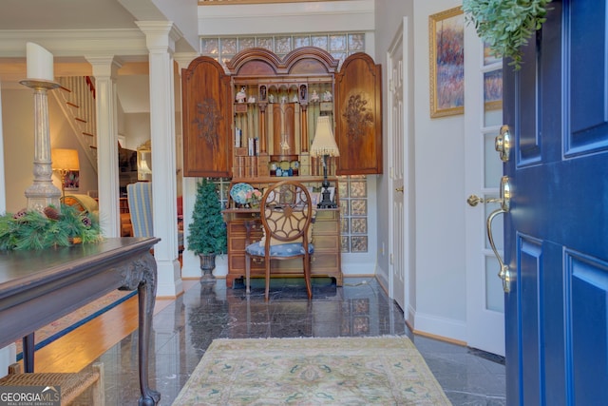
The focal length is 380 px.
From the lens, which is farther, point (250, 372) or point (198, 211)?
point (198, 211)

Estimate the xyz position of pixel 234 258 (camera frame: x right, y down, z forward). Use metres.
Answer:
(-0.75, 0.59, 4.11)

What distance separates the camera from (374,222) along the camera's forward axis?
4.57m

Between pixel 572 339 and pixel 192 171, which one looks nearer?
pixel 572 339

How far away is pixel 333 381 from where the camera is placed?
197 centimetres

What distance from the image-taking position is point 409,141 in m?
2.86

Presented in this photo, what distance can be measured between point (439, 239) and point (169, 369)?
187 cm

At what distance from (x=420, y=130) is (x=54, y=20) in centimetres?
382

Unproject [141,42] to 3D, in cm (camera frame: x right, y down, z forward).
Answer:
(-181, -179, 424)

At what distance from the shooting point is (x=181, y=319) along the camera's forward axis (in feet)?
10.0

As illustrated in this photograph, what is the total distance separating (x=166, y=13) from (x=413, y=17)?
87.9 inches

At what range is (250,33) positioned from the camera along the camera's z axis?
444 cm

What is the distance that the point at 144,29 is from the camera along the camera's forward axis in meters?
3.63

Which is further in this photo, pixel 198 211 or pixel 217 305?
pixel 198 211

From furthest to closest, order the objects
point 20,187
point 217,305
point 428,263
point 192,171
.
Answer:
point 20,187 > point 192,171 > point 217,305 > point 428,263

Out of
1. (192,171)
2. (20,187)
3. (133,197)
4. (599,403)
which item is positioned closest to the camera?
(599,403)

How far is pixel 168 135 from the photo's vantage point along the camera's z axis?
378 cm

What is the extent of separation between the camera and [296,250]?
371cm

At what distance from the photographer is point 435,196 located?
102 inches

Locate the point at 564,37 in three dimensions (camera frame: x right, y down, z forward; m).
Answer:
(0.48, -0.30, 0.70)

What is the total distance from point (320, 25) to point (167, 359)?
3.84m

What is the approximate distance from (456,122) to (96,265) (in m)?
2.21

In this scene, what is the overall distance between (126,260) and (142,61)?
3973 mm
